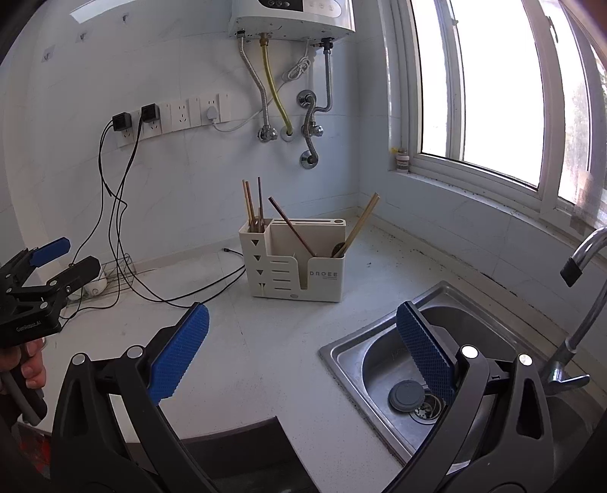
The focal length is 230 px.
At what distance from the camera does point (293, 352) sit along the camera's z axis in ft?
1.276

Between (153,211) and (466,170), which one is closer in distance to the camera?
(466,170)

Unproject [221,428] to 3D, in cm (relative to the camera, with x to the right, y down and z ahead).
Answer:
(-12.1, 28.5, 25.1)

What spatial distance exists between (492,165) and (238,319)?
791 mm

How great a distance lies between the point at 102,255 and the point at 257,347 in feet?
1.999

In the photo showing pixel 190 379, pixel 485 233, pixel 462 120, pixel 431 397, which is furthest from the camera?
pixel 462 120

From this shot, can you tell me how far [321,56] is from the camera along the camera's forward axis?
0.601m

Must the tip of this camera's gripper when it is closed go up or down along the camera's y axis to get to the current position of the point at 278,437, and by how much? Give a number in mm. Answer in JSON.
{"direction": "down", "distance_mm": 266}

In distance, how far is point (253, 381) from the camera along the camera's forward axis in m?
0.334

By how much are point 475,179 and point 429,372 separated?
2.097 feet

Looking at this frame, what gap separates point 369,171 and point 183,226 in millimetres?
670

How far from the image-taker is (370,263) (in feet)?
2.081

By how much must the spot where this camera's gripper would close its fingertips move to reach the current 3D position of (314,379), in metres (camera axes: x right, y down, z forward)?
(0.020, 0.195, 0.208)

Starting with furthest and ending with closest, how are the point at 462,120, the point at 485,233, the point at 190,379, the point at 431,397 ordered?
1. the point at 462,120
2. the point at 485,233
3. the point at 431,397
4. the point at 190,379

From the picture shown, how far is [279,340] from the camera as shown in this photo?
1.363 ft

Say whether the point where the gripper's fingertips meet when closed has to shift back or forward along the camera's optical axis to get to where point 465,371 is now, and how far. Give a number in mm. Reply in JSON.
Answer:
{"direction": "back", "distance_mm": 71}

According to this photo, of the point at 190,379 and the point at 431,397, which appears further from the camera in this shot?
the point at 431,397

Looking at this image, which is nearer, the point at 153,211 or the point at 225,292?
the point at 225,292

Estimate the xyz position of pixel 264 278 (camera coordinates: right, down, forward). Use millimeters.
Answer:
(-81, 85, 498)

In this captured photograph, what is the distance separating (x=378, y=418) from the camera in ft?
0.839

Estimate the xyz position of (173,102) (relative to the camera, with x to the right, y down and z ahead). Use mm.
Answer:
(-353, -377, 489)

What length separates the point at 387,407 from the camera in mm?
394

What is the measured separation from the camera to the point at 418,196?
63.7 centimetres

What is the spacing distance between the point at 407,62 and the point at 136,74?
0.833 metres

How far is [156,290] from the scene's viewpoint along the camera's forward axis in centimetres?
55.6

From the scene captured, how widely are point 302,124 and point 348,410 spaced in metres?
0.754

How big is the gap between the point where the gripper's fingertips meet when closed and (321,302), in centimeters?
39.6
